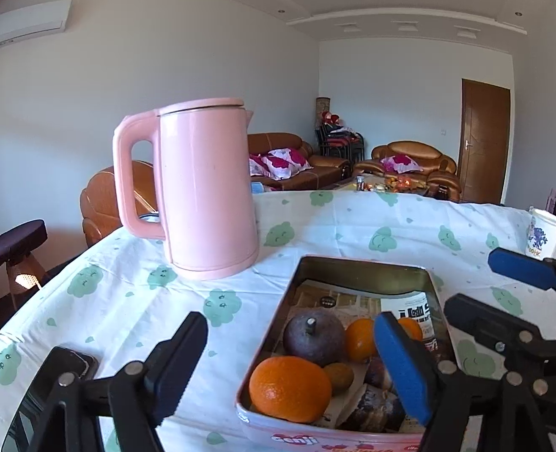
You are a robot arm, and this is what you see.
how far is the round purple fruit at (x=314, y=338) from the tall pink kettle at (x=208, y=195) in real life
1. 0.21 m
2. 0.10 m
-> 1
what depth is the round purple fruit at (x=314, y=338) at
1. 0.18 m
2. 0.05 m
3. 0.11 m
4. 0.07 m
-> 1
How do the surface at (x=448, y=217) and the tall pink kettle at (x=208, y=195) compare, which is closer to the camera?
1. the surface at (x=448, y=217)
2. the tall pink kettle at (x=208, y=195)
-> 2
